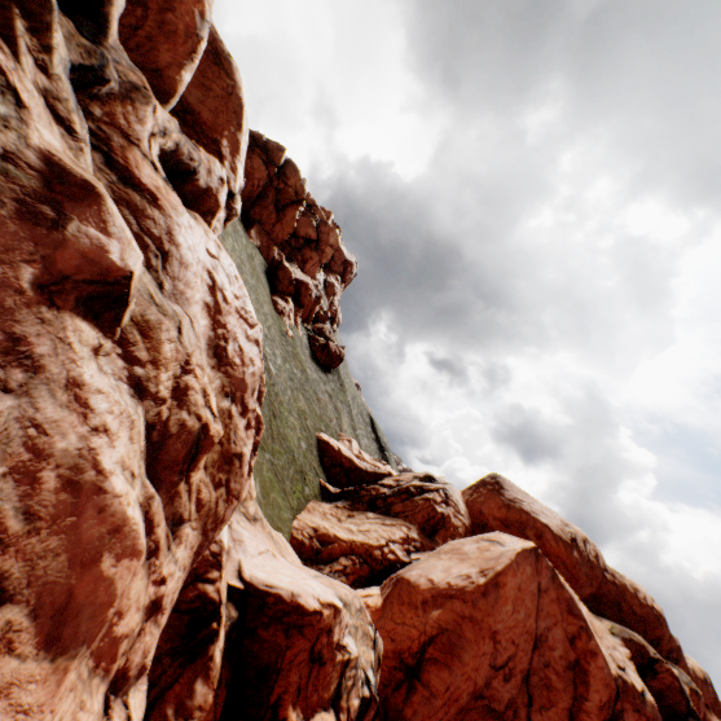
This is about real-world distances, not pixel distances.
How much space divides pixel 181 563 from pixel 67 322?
10.8 feet

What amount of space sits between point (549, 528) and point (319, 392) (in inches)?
1248

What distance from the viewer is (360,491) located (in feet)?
129

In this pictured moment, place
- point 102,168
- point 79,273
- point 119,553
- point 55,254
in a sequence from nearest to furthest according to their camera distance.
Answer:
point 55,254
point 79,273
point 119,553
point 102,168

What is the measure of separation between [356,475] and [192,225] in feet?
144

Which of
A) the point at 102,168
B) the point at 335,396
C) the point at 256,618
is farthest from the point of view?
the point at 335,396

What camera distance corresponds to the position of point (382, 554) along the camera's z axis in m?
31.3

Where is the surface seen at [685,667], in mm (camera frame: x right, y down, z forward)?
(29220, 27453, 37222)

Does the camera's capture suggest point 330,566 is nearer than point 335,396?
Yes

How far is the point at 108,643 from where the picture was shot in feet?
12.5

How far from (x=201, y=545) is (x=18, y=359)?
12.4 feet

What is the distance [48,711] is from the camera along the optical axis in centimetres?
319

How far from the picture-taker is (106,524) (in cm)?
345

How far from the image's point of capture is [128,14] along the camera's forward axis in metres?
5.31

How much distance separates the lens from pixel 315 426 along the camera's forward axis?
161 ft

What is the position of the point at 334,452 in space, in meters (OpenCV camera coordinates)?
(-2.80, 10.10, 46.86)

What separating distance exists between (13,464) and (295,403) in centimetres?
4452

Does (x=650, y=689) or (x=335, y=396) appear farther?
(x=335, y=396)

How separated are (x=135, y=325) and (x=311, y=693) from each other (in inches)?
474

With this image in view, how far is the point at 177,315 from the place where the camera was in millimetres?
4628

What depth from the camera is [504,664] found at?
22.4m

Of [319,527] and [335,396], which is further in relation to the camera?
[335,396]

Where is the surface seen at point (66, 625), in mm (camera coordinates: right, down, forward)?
(-2151, 1938, 3258)
